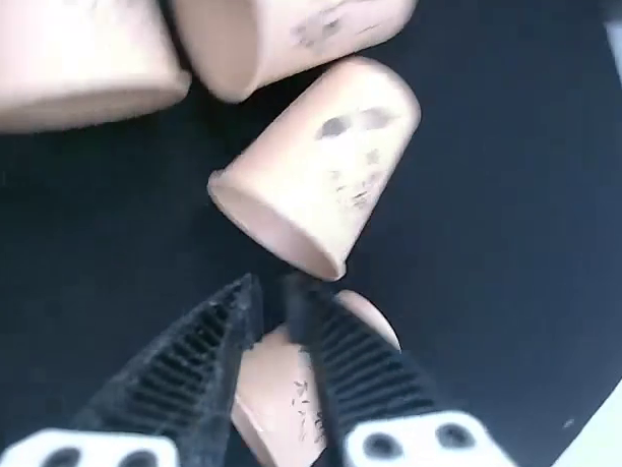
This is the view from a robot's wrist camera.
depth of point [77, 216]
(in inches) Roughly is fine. 8 in.
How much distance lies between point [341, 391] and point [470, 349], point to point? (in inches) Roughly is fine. 11 in.
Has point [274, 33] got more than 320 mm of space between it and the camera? No.
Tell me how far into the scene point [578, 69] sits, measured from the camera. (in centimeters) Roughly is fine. 32 cm.
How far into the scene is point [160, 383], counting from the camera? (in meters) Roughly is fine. 0.09 m.
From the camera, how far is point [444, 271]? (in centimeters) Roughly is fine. 31 cm.
